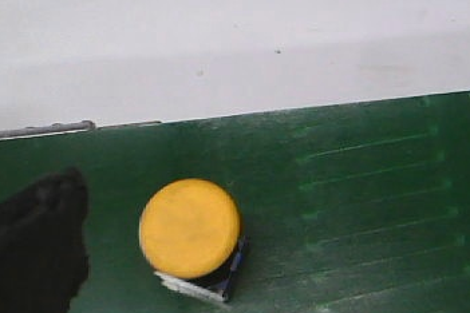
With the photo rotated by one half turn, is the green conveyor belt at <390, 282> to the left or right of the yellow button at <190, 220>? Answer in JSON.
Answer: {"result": "left"}
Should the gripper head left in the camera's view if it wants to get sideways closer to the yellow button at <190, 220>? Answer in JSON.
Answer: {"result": "yes"}
